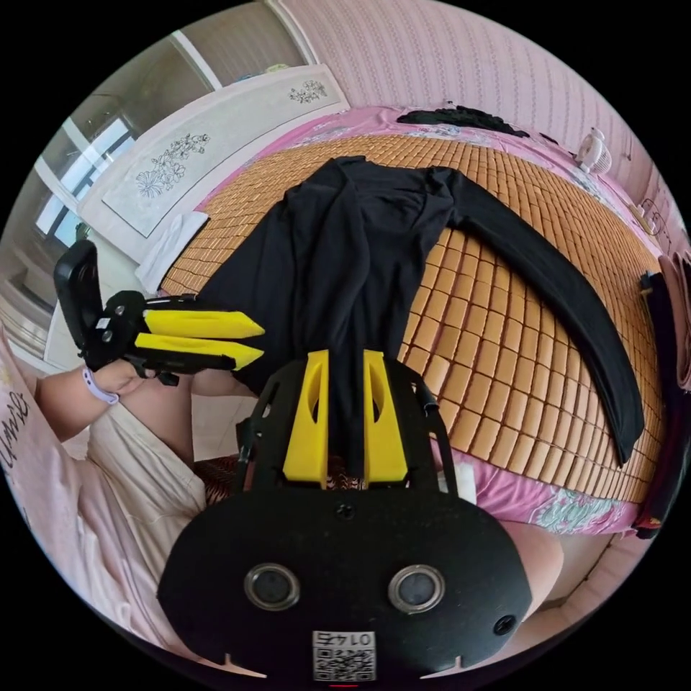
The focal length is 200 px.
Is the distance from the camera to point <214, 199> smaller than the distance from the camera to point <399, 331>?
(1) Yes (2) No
(2) No
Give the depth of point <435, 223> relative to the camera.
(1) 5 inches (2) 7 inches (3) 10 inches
(3) 10 inches
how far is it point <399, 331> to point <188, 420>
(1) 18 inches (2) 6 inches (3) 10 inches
(1) 18 inches
